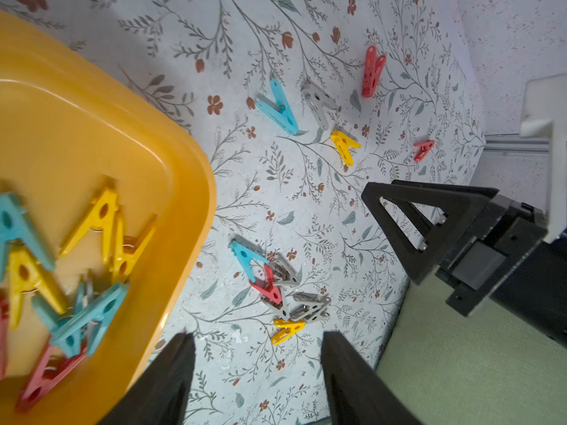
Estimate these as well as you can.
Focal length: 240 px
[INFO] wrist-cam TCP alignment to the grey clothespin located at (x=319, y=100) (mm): right: 65 / up: 70
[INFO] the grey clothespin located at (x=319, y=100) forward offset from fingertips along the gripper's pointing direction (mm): 236
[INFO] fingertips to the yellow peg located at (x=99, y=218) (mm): 155
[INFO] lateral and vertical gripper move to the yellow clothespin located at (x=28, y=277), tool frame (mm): left: 161 / down: 24
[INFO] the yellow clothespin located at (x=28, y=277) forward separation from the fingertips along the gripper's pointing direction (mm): 64
